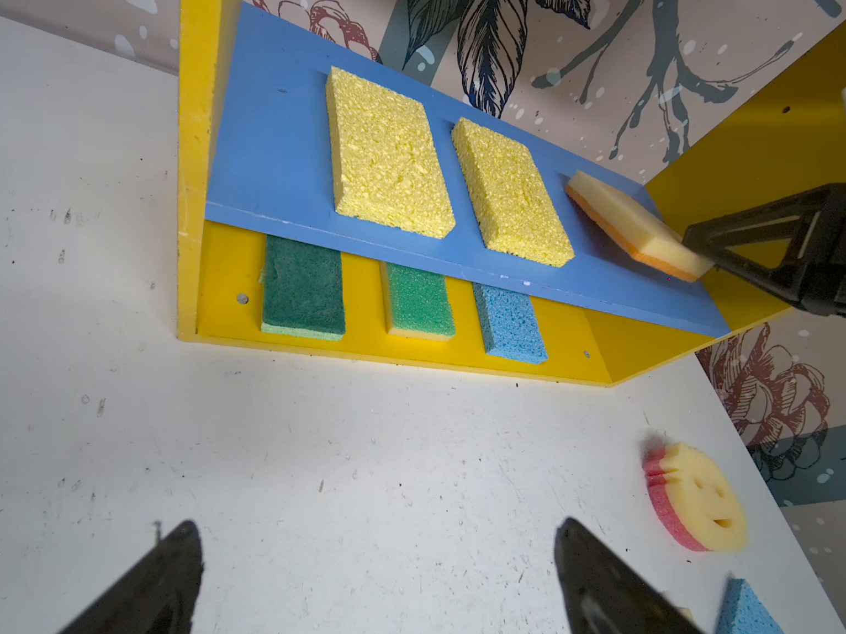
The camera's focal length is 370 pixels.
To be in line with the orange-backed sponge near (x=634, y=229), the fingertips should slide 8.0 inches to the right.
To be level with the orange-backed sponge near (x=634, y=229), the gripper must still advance 9.1 inches.
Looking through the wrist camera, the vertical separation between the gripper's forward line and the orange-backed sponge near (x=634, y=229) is 0.7 inches up.
